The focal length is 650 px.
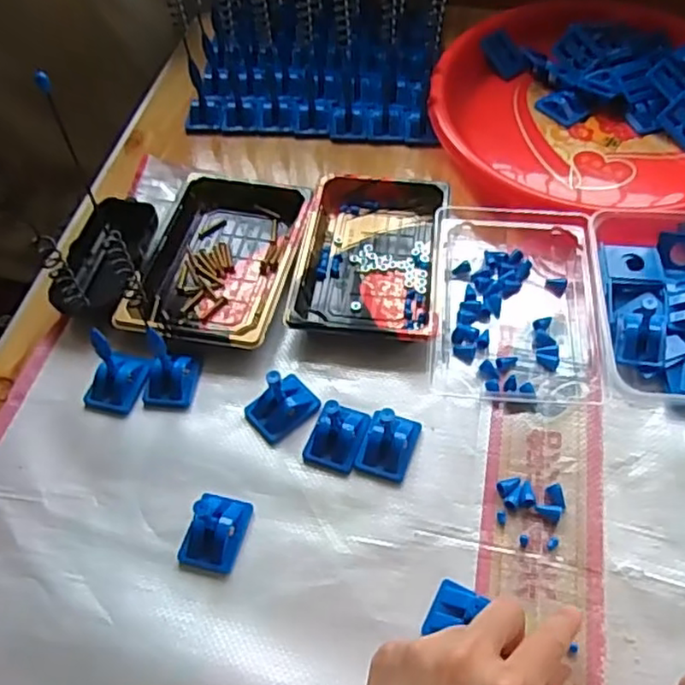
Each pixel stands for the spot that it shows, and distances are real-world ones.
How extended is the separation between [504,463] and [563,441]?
1.71 inches

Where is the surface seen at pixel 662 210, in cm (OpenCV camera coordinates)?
(25.2, -10.4, 49.7)

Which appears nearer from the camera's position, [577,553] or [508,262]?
[577,553]

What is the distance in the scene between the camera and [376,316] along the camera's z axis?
496mm

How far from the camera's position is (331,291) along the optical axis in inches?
20.13

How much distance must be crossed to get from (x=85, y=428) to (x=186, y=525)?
10.5cm

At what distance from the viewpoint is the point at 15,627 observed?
1.247 ft

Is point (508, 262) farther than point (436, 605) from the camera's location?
Yes

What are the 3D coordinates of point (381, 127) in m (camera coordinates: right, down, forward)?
(0.038, -0.201, 0.613)

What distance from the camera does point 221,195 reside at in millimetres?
575

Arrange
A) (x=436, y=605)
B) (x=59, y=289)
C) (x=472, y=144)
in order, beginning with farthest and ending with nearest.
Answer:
1. (x=472, y=144)
2. (x=59, y=289)
3. (x=436, y=605)

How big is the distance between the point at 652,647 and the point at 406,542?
5.88 inches

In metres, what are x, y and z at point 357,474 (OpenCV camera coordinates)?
(0.011, 0.086, 0.422)

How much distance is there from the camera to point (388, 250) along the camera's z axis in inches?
20.76

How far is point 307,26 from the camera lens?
62.2 cm

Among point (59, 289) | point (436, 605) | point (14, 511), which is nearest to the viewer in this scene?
point (436, 605)

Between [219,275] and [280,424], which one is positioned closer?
[280,424]

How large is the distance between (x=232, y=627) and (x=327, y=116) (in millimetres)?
460

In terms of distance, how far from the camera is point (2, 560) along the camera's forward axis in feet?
1.331

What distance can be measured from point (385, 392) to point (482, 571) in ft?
0.451

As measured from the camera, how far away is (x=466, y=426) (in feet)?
1.433

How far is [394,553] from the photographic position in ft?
1.283

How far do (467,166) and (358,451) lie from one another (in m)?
0.276
